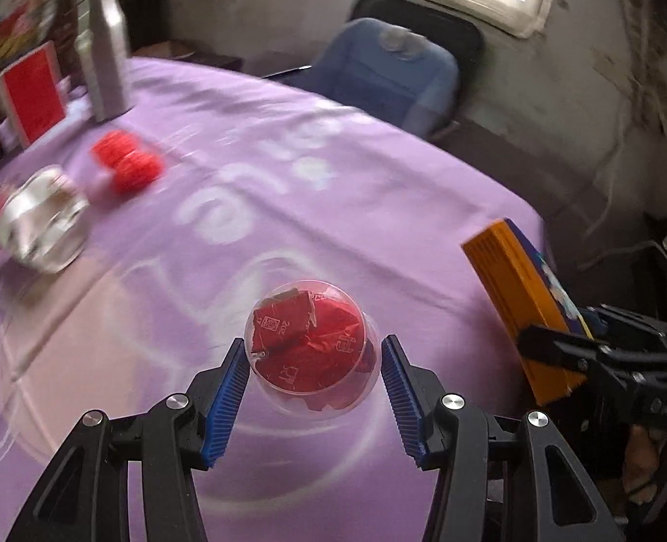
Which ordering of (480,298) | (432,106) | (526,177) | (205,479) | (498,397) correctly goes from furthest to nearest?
(526,177) > (432,106) > (480,298) > (498,397) > (205,479)

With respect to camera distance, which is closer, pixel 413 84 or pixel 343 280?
pixel 343 280

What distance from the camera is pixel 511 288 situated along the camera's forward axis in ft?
0.44

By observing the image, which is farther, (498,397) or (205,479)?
(498,397)

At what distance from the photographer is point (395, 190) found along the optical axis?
0.25m

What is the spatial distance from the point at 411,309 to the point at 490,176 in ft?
3.31

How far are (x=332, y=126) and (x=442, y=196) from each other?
5.21 inches

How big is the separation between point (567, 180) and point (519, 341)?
3.346 ft

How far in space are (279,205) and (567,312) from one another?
0.21 m

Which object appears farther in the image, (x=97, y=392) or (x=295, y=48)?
(x=295, y=48)

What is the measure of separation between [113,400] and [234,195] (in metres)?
0.17

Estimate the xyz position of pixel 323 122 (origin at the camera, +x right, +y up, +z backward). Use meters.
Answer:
(-0.008, 0.155, -0.289)

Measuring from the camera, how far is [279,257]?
199mm

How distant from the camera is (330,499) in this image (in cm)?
12.2

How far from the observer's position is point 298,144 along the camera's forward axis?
0.27 meters

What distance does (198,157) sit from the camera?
0.812 feet

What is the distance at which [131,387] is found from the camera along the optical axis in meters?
0.14

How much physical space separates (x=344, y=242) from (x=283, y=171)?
0.09 meters

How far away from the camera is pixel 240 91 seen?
12.48 inches

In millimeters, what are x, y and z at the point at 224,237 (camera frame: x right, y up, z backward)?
(-77, 24, -202)

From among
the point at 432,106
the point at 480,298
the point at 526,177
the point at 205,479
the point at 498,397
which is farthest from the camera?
the point at 526,177

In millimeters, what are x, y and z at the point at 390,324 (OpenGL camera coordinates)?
(35, -33, -181)

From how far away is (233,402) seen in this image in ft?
0.29
